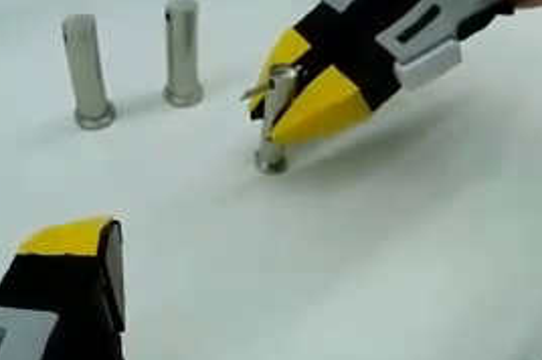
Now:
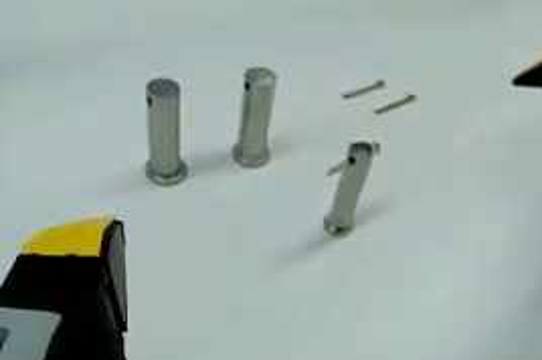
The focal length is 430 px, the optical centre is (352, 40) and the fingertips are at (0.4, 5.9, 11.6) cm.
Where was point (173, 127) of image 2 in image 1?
[94, 66]
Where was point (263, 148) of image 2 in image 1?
[195, 86]
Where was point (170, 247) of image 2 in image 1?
[102, 193]
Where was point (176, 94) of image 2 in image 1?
[93, 30]
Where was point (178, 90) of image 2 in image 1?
[95, 26]
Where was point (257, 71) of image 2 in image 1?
[179, 1]
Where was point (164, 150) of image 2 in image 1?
[89, 92]
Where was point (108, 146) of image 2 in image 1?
[42, 96]
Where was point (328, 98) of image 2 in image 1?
[271, 33]
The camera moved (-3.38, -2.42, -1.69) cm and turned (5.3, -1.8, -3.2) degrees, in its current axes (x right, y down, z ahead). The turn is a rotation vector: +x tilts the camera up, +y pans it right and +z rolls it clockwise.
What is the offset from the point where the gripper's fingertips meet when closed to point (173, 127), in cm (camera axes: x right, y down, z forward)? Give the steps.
In image 1: (94, 66)
Lens distortion: too large to triangulate
Estimated depth ~ 22.4 cm
Right of the camera ~ -10.1 cm
Down from the camera ~ 4.9 cm
Offset = (right, down, depth) - fingertips = (-10.1, 4.9, 22.4) - (0.4, 5.9, 11.6) = (-10.5, -1.0, 10.8) cm
If I closed now, would that point be between the fingertips? no
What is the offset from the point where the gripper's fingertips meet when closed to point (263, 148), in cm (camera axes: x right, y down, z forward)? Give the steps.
In image 1: (195, 86)
Lens distortion: too large to triangulate
Estimated depth ~ 27.1 cm
Right of the camera ~ -5.8 cm
Down from the camera ~ 7.1 cm
Offset = (right, down, depth) - fingertips = (-5.8, 7.1, 27.1) - (0.4, 5.9, 11.6) = (-6.2, 1.2, 15.5) cm
If I closed now, would that point be between the fingertips? no
